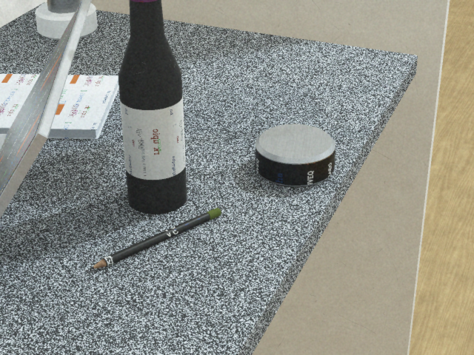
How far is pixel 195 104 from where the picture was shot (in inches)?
43.71

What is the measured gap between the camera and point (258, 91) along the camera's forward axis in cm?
114.2

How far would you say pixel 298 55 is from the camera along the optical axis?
48.82 inches

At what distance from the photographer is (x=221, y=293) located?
785 mm

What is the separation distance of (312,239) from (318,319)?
86.9 cm

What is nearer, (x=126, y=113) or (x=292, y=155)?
(x=126, y=113)

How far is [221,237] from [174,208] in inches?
2.68

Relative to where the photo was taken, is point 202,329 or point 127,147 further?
point 127,147

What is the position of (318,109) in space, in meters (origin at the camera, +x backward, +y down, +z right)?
(-1.095, -0.082, 0.098)

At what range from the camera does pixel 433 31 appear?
4.469 ft

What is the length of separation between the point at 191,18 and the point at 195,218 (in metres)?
0.71

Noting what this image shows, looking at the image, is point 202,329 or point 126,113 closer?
point 202,329

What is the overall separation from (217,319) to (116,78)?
486 millimetres

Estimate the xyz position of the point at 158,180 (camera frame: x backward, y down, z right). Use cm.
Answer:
(-87.6, 0.3, -7.6)

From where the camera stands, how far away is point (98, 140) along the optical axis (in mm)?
1031

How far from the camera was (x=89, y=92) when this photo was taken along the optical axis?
111.4 centimetres

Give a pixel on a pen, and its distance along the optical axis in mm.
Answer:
(157, 238), 846 mm

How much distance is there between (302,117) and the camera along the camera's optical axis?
1.08m
